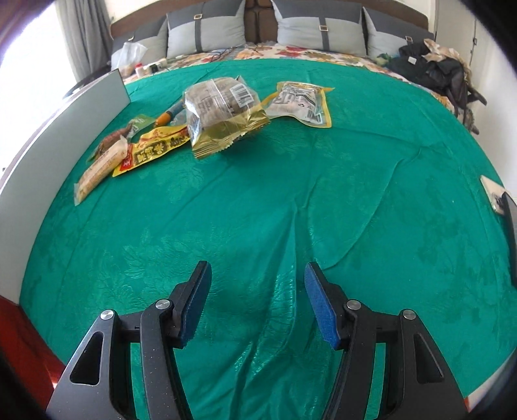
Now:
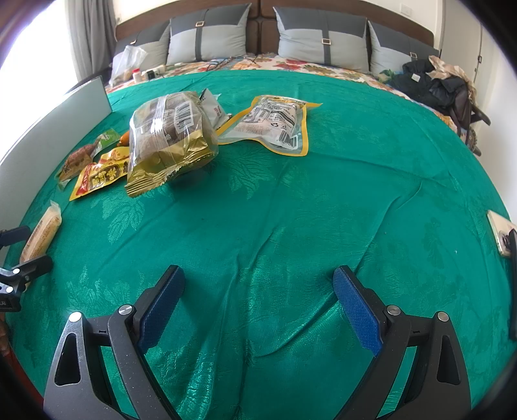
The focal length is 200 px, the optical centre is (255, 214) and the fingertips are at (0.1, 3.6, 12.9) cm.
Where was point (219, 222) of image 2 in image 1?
[274, 176]
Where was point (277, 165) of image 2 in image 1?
[308, 136]
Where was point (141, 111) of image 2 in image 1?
[192, 92]
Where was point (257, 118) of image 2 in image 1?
[286, 100]
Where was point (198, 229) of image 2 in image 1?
[257, 182]
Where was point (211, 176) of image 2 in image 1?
[256, 145]
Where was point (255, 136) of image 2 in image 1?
[287, 114]
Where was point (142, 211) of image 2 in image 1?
[201, 174]
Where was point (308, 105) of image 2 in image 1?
[324, 90]
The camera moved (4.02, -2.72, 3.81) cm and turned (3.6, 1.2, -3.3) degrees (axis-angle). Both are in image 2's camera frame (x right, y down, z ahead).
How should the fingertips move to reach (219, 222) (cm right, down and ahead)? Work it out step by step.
In image 1: (274, 176)
Lens distortion: small
Without the rotation = (274, 176) rotated by (-3.6, -1.2, 3.3) degrees = (271, 190)
Parallax in x = 271 - 219 = 52 px
Pixels from centre = 271 - 255 = 16 px
Depth = (focal length × move right - pixels from centre × move ahead) / parallax = (200 × 4.02 - 16 × 3.81) / 52 = (804 - 60.96) / 52 = 743.04 / 52 = 14.3 cm
Right of the camera = (x - centre x) × depth / focal length = (219 - 255) × 14.3 / 200 = -2.6 cm
Down from the camera = (y - centre y) × depth / focal length = (222 - 214) × 14.3 / 200 = 0.6 cm
From the fingertips = (right, down, depth) - fingertips = (-2.6, 0.6, 14.3) - (0.1, 3.6, 12.9) = (-2.7, -3.0, 1.4) cm
Between the fingers? no
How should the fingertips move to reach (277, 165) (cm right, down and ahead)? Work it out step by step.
In image 1: (308, 136)
Lens distortion: too large to triangulate
Estimated depth ≈ 17.4 cm
Right of the camera ≈ 2.0 cm
Down from the camera ≈ -4.4 cm
From the fingertips = (right, down, depth) - fingertips = (2.0, -4.4, 17.4) - (0.1, 3.6, 12.9) = (1.9, -8.0, 4.5) cm
Between the fingers? no
